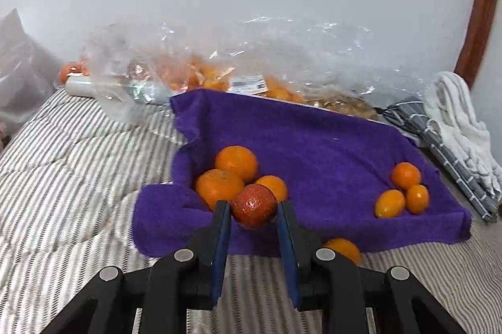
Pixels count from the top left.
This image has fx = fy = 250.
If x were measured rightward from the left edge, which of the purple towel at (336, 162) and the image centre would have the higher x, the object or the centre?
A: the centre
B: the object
B

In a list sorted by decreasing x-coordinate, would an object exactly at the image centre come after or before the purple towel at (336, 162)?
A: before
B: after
B

